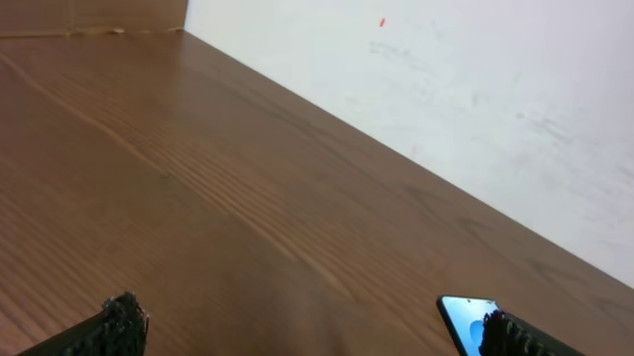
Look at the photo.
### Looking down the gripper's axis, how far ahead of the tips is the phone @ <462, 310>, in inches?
7.8 in

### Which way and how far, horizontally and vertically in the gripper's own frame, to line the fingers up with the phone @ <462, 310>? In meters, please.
0.145 m right, 0.178 m down

